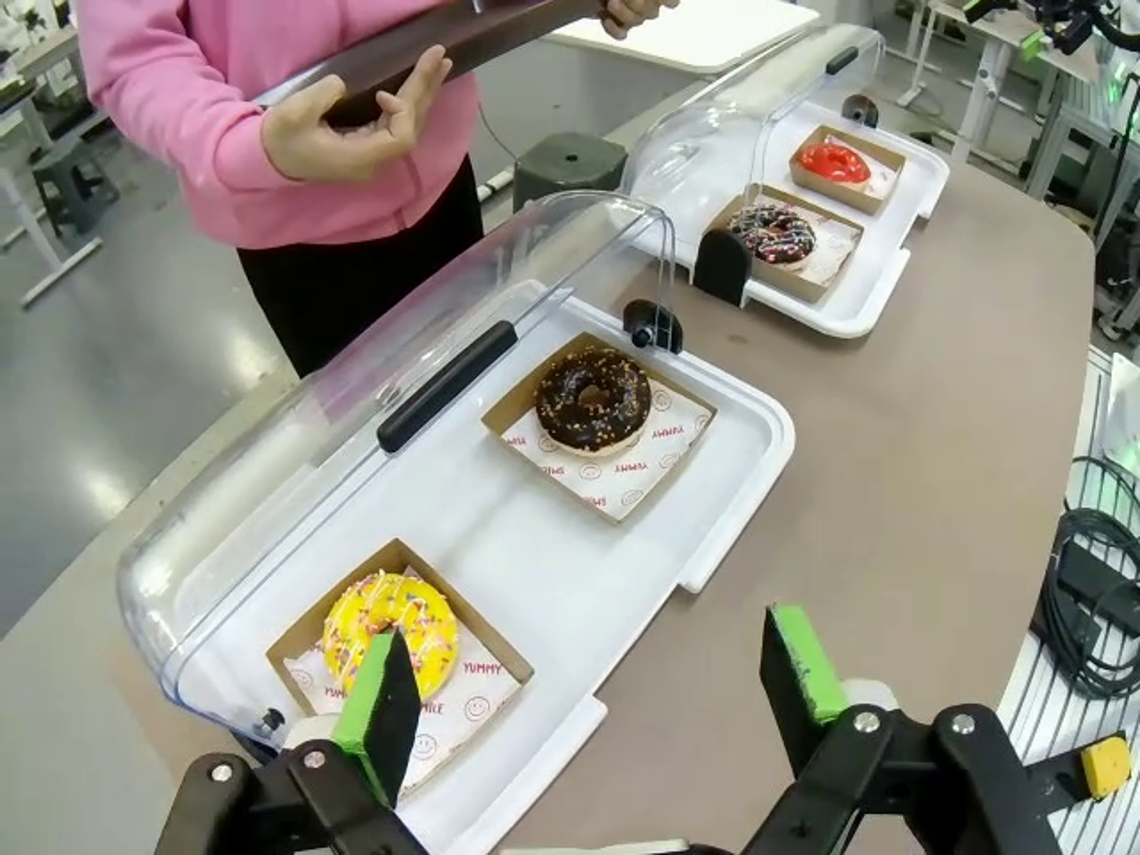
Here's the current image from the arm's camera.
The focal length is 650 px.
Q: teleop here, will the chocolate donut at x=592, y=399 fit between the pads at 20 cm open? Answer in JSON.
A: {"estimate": true}
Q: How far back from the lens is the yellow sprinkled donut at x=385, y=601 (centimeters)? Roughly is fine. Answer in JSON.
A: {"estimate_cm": 42}
